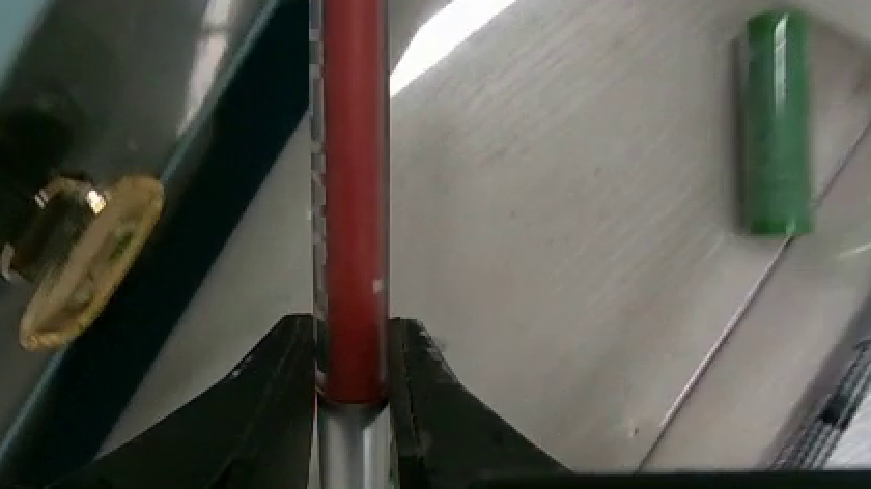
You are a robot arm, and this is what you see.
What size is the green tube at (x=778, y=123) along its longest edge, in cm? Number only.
7

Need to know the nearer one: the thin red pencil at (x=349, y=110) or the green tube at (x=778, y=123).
thin red pencil

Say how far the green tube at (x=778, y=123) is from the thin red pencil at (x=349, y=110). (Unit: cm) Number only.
17

